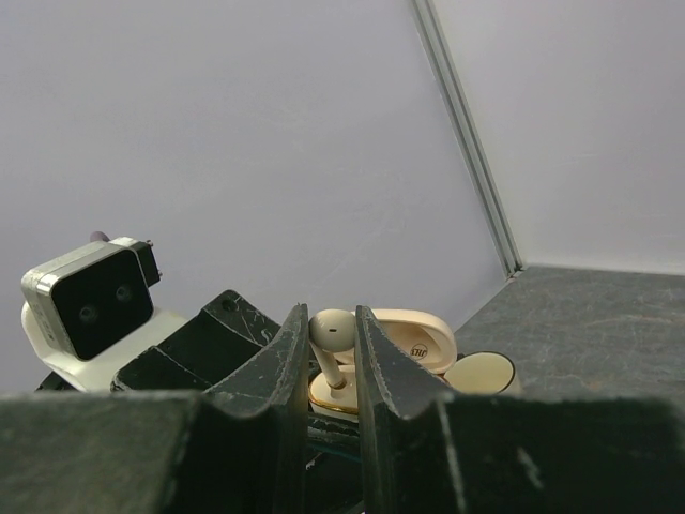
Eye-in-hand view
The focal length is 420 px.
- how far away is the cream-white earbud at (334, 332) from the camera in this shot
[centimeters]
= 14.2
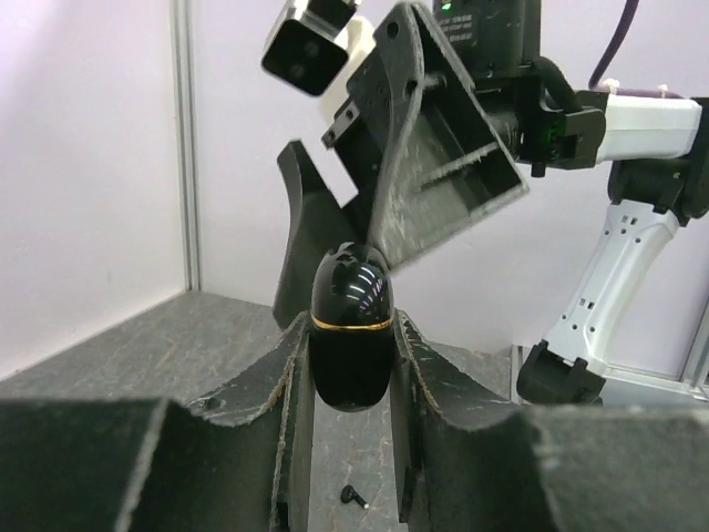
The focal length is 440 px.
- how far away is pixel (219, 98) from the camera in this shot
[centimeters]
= 88.6
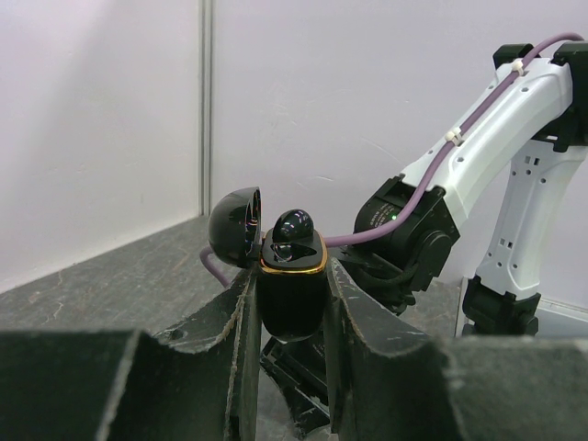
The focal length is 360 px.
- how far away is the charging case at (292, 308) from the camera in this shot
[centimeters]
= 12.0
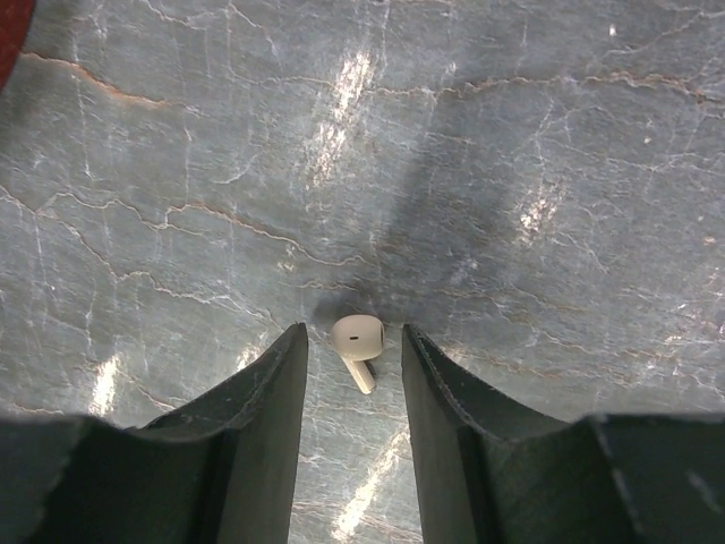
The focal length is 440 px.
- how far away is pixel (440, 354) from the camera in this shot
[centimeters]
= 11.4
